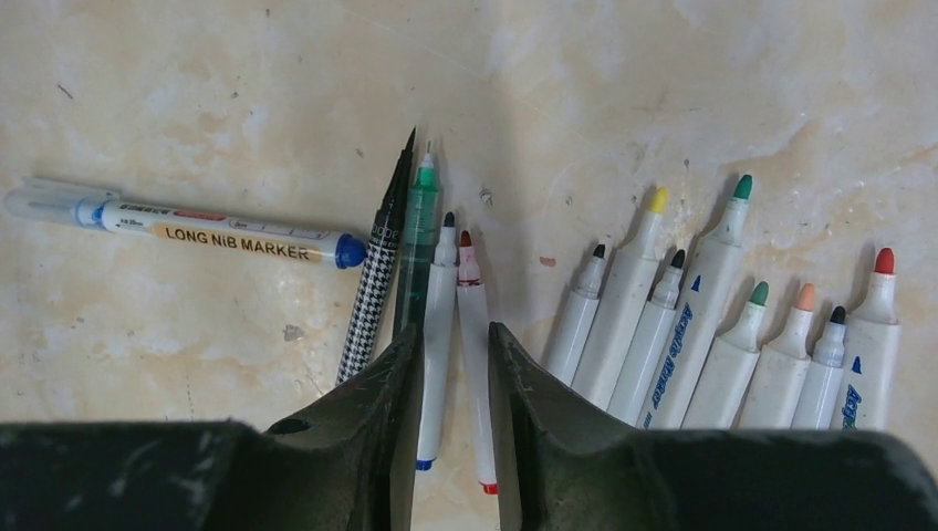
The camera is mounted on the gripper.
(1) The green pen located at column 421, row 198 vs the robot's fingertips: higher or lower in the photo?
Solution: Higher.
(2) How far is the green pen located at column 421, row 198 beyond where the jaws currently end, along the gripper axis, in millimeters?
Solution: 32 mm.
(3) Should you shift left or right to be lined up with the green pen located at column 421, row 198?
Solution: Left.
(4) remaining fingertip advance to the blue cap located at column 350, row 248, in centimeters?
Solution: 2.3 cm.
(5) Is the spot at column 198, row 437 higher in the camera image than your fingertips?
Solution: No.
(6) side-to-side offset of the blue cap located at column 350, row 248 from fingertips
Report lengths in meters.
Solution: 0.034 m left.
